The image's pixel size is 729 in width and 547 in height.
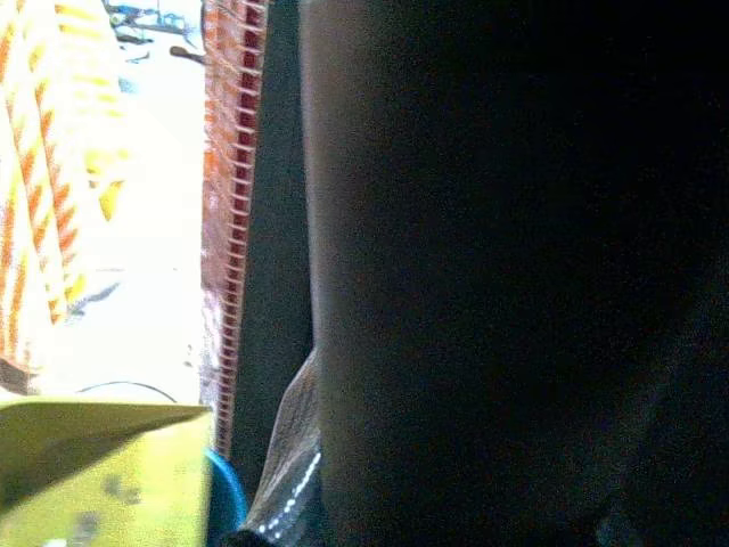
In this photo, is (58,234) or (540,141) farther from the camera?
(58,234)

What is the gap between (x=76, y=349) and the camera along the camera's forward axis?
107.8 centimetres

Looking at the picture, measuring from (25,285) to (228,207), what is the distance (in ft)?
2.055

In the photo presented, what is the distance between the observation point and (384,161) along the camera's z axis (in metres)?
0.049

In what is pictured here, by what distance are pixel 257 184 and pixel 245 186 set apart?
0.64 inches

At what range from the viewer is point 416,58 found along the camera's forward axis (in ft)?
0.145

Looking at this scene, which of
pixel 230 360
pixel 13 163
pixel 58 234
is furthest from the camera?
pixel 58 234

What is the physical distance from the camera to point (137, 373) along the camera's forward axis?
3.481 ft

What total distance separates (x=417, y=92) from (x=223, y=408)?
0.780 meters

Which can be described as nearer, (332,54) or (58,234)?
(332,54)

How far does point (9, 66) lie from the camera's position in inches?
31.02

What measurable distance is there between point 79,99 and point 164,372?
0.617m

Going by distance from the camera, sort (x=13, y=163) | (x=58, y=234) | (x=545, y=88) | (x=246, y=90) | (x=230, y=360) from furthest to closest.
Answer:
(x=58, y=234), (x=13, y=163), (x=230, y=360), (x=246, y=90), (x=545, y=88)

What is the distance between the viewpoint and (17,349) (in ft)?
3.034

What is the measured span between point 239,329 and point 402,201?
0.624 metres

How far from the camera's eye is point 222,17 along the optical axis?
0.478m

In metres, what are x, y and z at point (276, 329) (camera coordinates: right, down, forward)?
(-0.130, 0.091, 0.658)

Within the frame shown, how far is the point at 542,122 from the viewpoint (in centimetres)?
4.4

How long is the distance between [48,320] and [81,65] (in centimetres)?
52.9

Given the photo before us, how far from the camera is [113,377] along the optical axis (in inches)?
40.75

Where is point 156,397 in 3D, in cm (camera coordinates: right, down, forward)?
(-47.0, 29.2, 102.0)

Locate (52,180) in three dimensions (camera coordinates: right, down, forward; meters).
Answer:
(-0.629, -0.171, 0.914)
